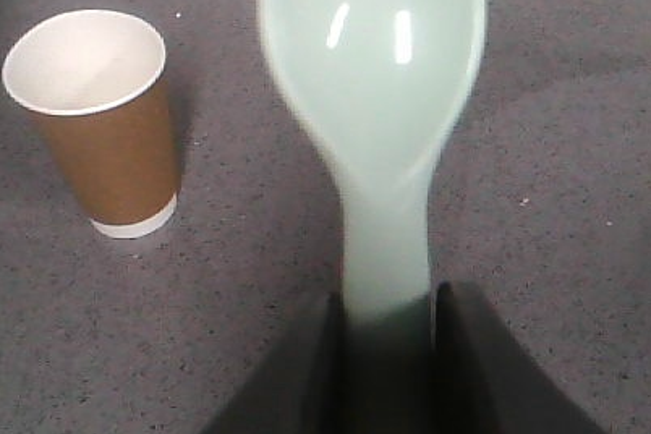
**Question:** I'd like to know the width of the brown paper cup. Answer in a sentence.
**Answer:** I'd say 7.4cm.

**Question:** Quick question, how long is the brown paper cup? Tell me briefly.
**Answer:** Around 13.9cm, longest side.

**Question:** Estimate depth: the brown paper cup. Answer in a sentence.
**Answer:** The depth is 49.5cm.

